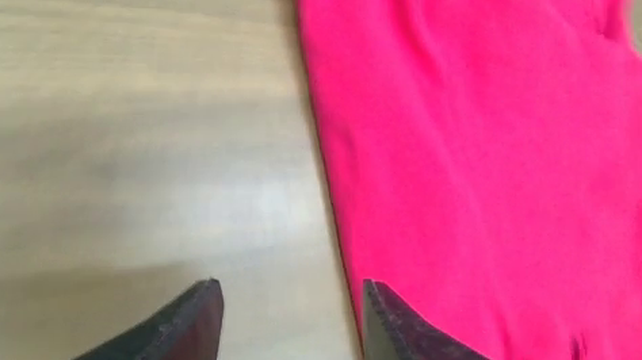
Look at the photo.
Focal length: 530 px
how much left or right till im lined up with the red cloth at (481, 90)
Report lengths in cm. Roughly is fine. right 10 cm
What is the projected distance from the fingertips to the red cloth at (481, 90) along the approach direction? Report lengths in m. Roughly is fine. 0.16 m
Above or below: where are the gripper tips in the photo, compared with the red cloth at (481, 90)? below
